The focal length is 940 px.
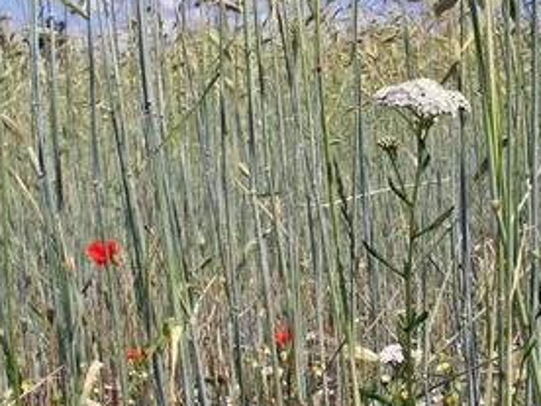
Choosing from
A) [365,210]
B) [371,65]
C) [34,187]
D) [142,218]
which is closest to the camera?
[142,218]

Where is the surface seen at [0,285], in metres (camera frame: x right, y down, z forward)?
(-0.40, 0.12, 1.49)

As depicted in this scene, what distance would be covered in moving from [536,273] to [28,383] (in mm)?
1177

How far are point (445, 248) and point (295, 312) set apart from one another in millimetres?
685

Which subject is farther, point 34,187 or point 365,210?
point 34,187

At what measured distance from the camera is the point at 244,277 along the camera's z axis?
2061mm

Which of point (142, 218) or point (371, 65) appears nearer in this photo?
point (142, 218)

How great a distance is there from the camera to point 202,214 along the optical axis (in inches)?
88.3

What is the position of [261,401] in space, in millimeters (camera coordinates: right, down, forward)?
(-12, 321, 1577)

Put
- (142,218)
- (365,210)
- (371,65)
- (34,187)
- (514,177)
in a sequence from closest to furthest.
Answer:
(514,177)
(142,218)
(365,210)
(34,187)
(371,65)

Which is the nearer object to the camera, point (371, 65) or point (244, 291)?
point (244, 291)

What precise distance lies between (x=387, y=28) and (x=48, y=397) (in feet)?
7.03

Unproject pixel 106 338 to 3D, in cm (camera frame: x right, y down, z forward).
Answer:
(-35, 29, 214)

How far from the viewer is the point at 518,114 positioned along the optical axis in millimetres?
1079

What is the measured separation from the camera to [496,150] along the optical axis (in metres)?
0.88

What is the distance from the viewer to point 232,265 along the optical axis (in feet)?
4.25

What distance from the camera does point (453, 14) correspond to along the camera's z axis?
2051mm

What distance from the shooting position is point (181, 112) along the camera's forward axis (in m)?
1.83

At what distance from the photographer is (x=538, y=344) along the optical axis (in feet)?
3.53

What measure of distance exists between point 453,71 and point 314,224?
1.07ft

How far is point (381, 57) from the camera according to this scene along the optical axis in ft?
12.6

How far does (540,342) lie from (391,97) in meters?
0.37

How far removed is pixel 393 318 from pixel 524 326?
103 centimetres
